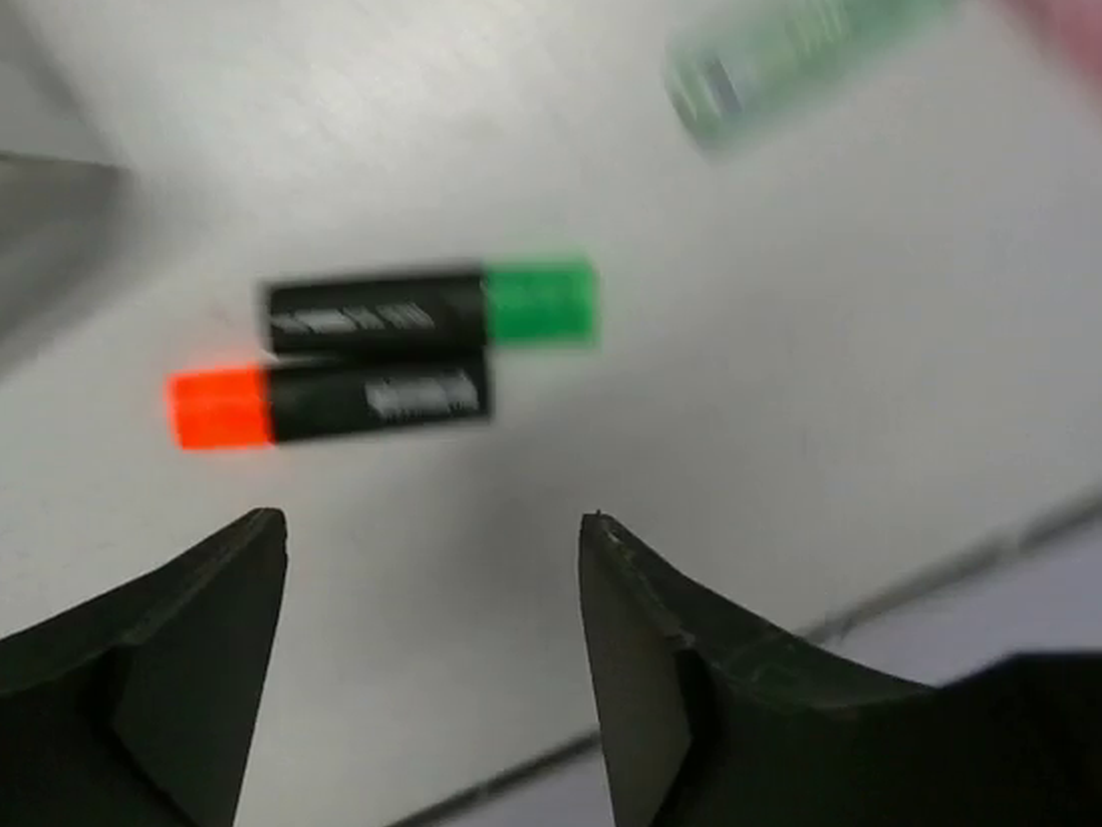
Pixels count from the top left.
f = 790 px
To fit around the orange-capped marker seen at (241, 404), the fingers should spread 2 centimeters.
